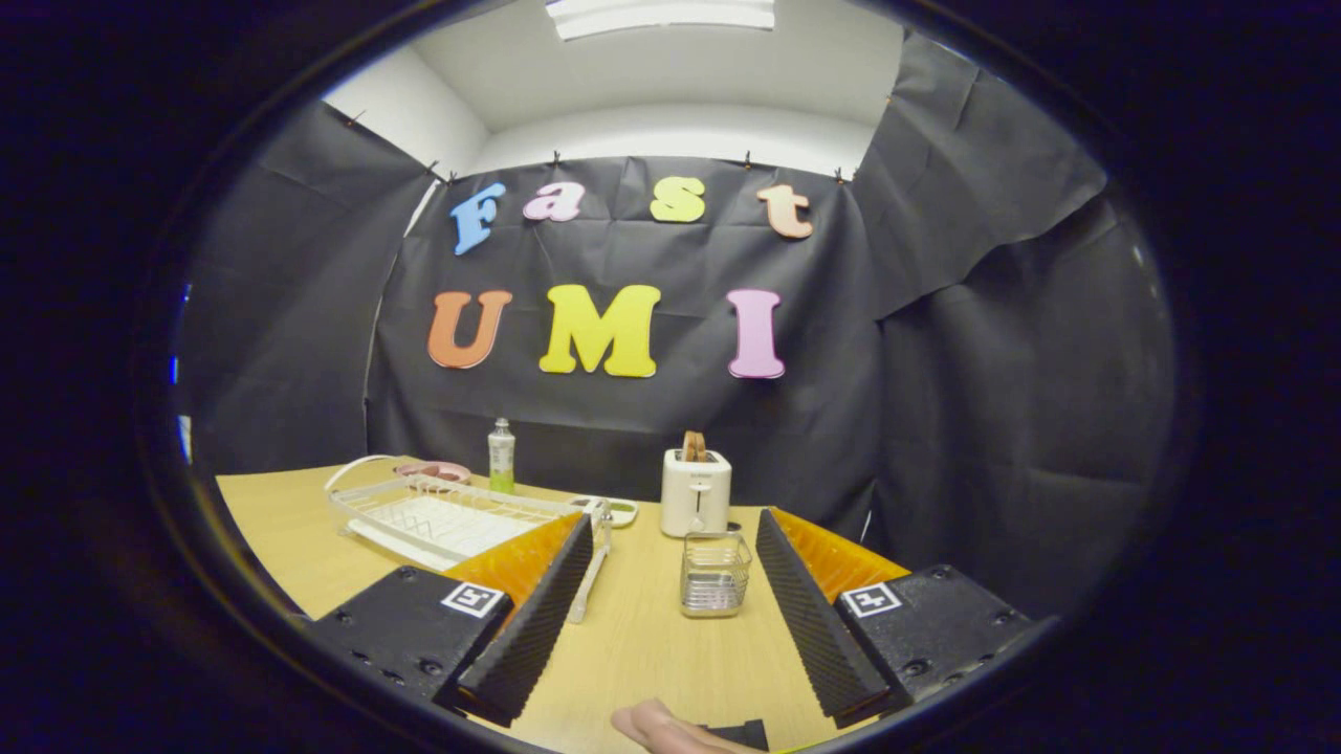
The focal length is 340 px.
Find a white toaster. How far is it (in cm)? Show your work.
Location: (696, 483)
Edge pixels: (661, 492), (729, 495)
Span in the image = √((729 - 661)² + (495 - 492)²) = 68 px
Physical span ≈ 12.4 cm
Distance from the camera = focal length · physical span / span in the image = 340 · 12.4 / 68 = 62.0 cm
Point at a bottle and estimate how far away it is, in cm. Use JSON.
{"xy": [500, 438], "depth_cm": 64.3}
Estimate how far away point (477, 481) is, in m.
0.779
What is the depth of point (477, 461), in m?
0.887
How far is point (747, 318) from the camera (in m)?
0.970
